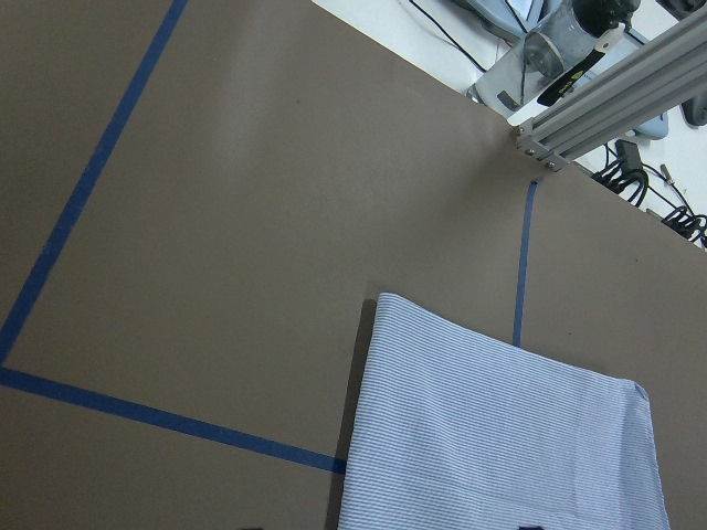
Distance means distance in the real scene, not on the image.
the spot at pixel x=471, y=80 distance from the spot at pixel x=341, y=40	12 inches
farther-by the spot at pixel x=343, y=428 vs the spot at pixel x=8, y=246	3 inches
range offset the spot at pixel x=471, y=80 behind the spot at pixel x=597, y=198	4 inches
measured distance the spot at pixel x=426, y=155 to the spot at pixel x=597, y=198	10 inches
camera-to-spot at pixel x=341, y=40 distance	20 inches
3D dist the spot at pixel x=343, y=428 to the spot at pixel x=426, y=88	14 inches
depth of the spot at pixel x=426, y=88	21 inches
